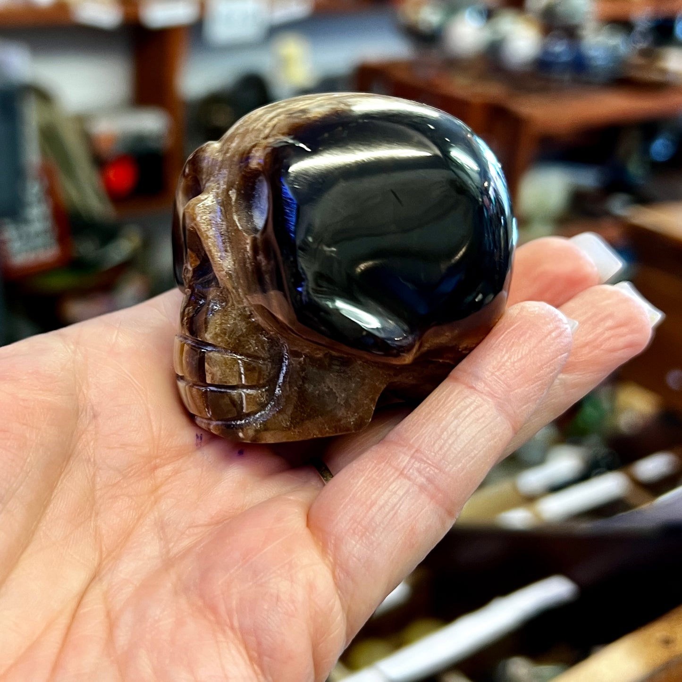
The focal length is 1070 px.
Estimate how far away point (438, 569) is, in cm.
25.8
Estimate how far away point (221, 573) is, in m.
0.173
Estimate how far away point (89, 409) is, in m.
0.200
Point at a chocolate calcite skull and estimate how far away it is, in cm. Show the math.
Pixel: (334, 263)
Endpoints: (192, 413), (465, 127)
Size in the image = √((465 - 192)² + (413 - 127)²) = 395 px
True size ≈ 6.8 cm
Distance from the camera = focal length · true size / size in the image = 1070 · 6.8 / 395 = 18.4 cm
